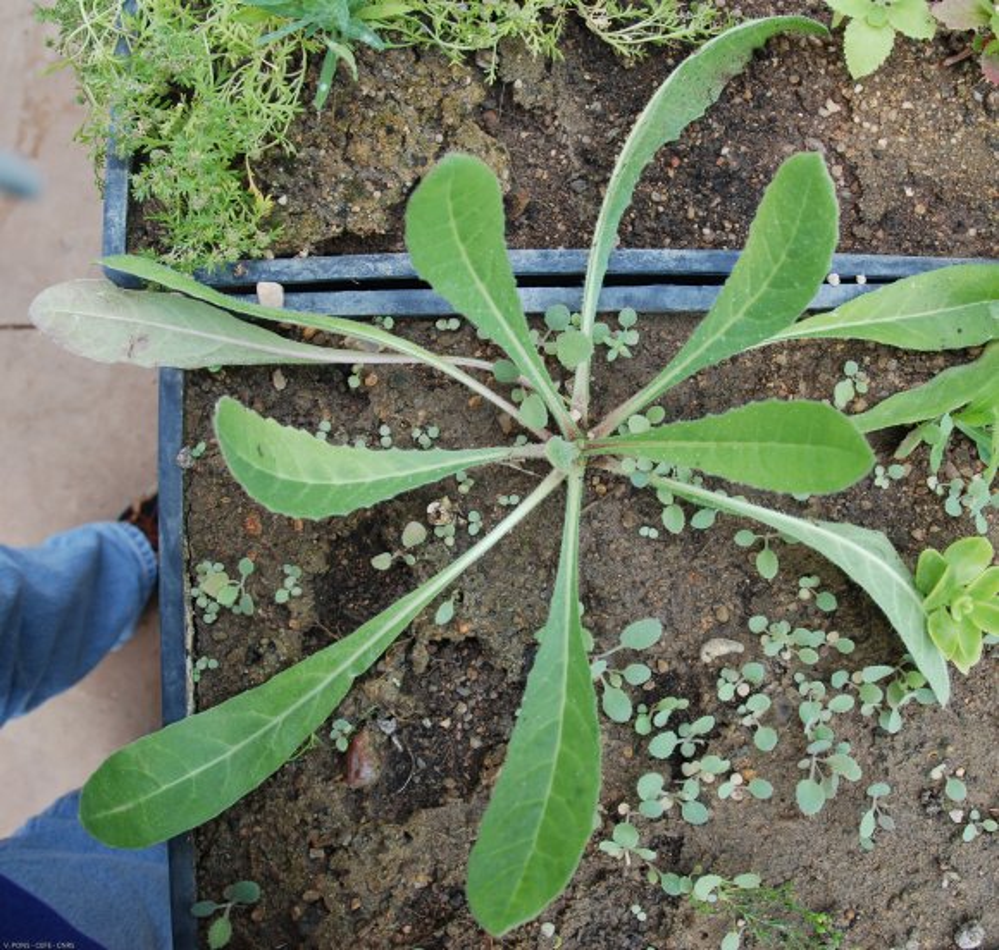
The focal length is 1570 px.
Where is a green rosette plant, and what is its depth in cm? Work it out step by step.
Position in the image: (960, 598)
Opposite edges: (958, 541), (965, 673)
Span in the image = √((965 − 958)² + (673 − 541)²) = 132 px
True span ≈ 7.5 cm
Distance from the camera = focal length × true span ÷ span in the image = 1570 × 7.5 ÷ 132 = 89.2 cm
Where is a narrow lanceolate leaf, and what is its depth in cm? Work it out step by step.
Position in the image: (248, 725)
Opposite edges: (93, 835), (562, 477)
Span in the image = √((562 − 93)² + (835 − 477)²) = 590 px
True span ≈ 32.5 cm
Distance from the camera = focal length × true span ÷ span in the image = 1570 × 32.5 ÷ 590 = 86.5 cm
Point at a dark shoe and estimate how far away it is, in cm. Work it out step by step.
Position in the image: (145, 518)
Opposite edges: (138, 501), (157, 551)
Span in the image = √((157 − 138)² + (551 − 501)²) = 53 px
True span ≈ 4.2 cm
Distance from the camera = focal length × true span ÷ span in the image = 1570 × 4.2 ÷ 53 = 124.4 cm
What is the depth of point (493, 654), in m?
0.931
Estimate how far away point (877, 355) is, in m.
0.952
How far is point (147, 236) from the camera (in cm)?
93.0
